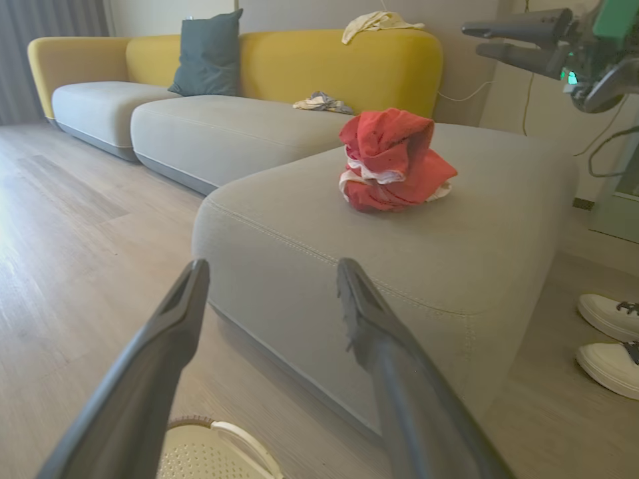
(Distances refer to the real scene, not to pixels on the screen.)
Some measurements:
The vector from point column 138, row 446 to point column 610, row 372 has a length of 96.1 cm.
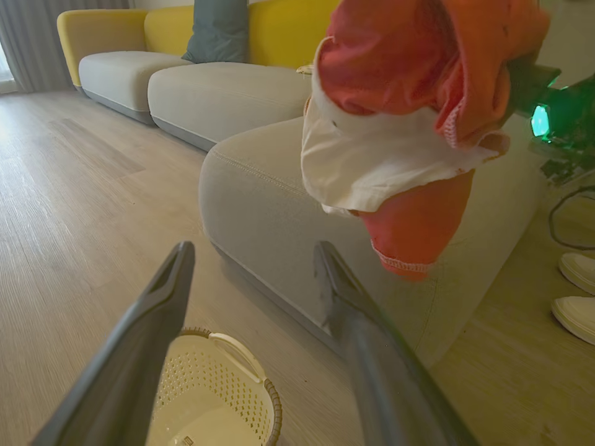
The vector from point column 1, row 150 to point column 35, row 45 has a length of 175.7 cm.
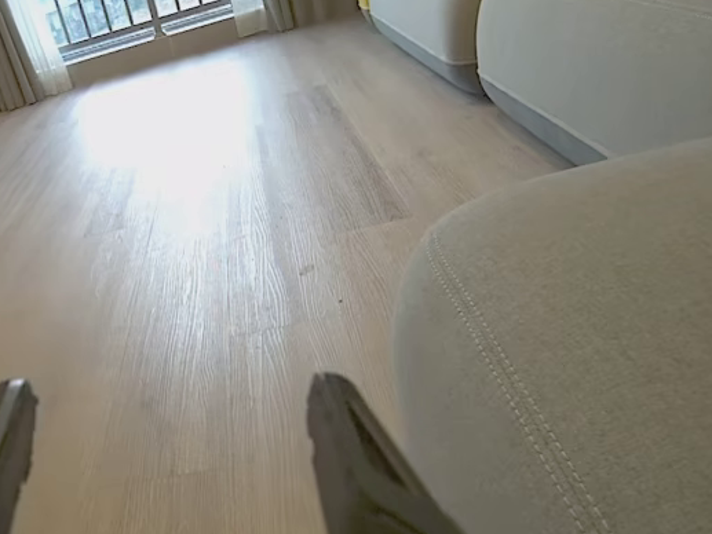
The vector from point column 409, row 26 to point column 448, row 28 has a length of 35.4 cm.
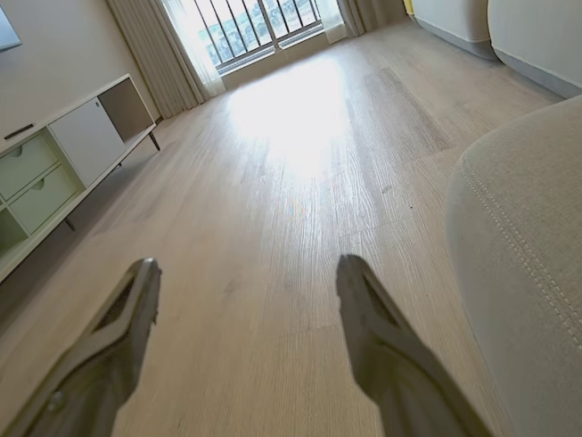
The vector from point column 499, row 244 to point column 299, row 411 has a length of 46.3 cm.
